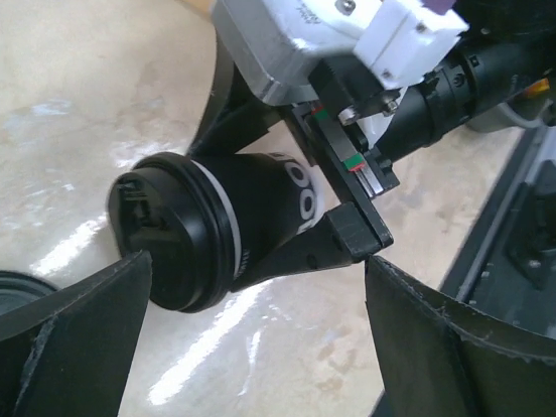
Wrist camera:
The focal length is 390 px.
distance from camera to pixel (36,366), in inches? Approximately 3.0 inches
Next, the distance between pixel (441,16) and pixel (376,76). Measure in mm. Approximately 24 millimetres
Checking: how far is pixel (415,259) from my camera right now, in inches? Approximately 15.8 inches
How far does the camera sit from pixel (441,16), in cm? Approximately 11.1 centimetres
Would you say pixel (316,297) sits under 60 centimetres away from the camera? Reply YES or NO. YES
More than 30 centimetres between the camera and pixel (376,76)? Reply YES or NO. NO
